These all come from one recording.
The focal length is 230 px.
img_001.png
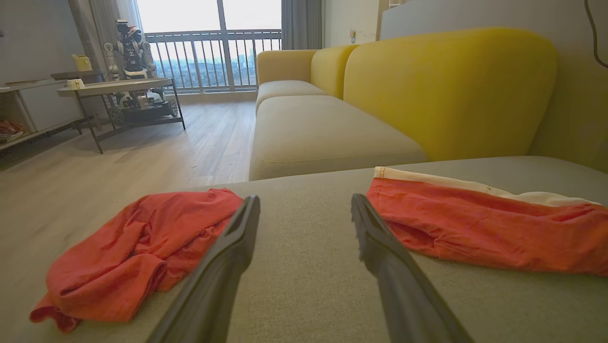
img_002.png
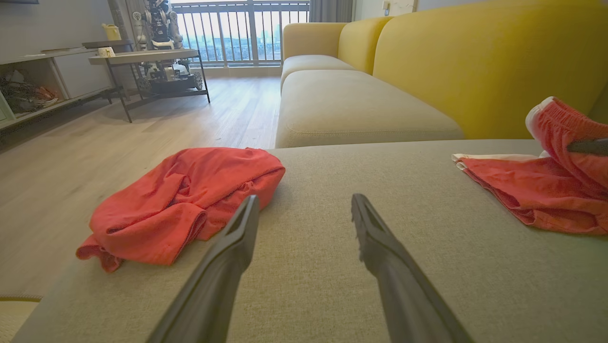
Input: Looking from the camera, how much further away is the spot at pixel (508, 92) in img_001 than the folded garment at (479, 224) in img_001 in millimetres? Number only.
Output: 326
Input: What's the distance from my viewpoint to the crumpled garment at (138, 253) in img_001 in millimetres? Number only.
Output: 265
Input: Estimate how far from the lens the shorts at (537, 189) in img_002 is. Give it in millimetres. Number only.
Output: 277
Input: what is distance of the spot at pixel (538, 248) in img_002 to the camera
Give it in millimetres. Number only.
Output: 232
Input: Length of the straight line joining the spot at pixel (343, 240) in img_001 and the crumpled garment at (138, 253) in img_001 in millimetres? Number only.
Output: 247
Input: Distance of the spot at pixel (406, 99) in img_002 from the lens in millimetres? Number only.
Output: 863
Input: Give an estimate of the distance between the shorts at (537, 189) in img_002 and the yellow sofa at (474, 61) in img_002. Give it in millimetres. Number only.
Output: 595
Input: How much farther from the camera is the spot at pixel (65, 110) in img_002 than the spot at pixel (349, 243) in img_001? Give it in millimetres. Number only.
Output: 1793
